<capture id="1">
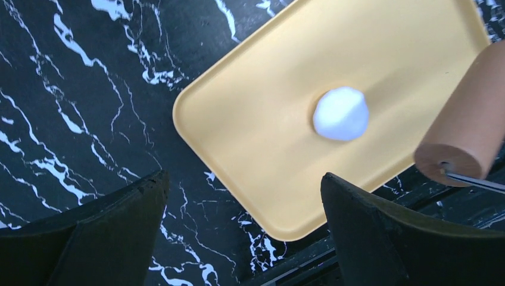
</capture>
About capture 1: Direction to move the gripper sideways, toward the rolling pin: right.
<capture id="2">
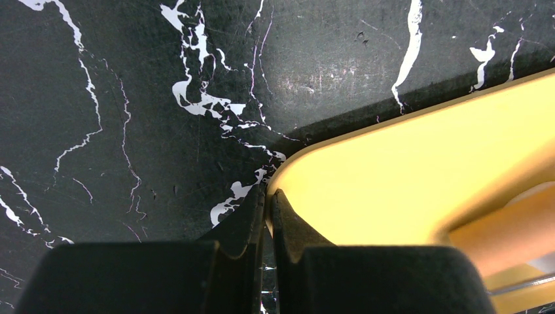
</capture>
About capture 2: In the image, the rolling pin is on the right.
